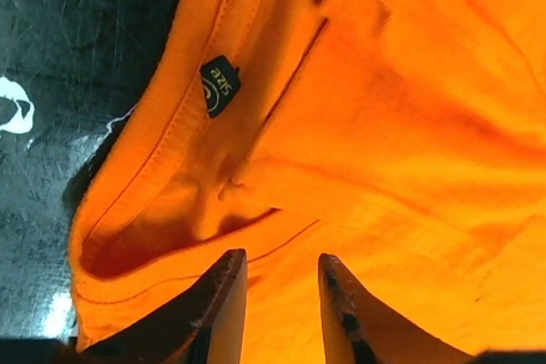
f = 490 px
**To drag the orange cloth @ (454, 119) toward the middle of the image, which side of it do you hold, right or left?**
Left.

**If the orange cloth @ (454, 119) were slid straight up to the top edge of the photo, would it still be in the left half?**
No.

